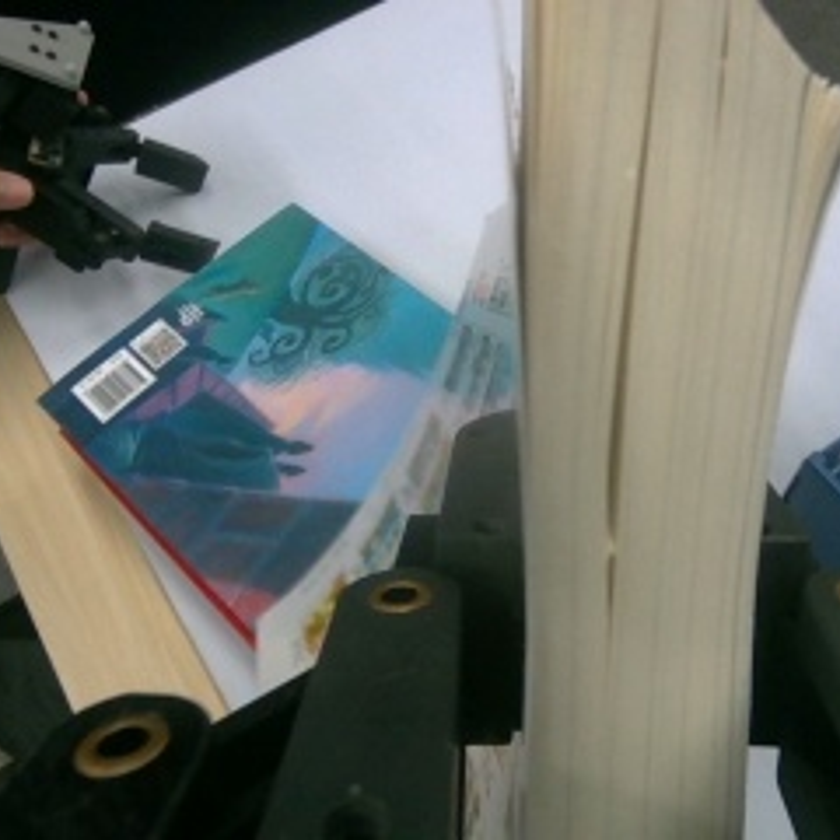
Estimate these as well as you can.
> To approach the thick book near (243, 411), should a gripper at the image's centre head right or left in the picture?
Left
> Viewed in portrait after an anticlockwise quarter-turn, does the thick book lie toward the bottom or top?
Bottom
